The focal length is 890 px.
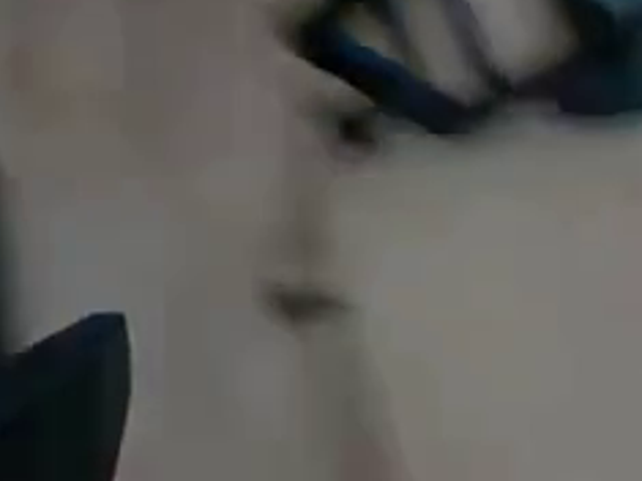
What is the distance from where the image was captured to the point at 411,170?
52.7 centimetres

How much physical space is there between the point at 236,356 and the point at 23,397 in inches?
15.14

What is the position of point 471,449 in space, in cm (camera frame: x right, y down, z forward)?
(7.7, 10.7, 45.9)

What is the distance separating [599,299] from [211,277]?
22.0 cm

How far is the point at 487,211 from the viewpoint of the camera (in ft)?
1.712

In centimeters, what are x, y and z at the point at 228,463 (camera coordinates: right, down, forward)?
(-4.5, 10.7, 43.7)

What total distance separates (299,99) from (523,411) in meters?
0.223

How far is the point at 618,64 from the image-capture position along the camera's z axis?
47.4 centimetres

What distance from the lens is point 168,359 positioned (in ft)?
1.494

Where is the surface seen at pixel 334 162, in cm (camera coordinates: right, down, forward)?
(0.8, -4.6, 52.2)

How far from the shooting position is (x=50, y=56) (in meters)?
0.525

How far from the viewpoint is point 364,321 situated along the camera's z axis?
481 mm

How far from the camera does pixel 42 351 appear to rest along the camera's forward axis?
0.092 metres

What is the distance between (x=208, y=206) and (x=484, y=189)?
164 mm

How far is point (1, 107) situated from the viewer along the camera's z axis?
505mm

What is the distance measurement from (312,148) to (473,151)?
0.099 metres

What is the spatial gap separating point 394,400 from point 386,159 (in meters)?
0.146

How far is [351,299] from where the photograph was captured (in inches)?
19.09
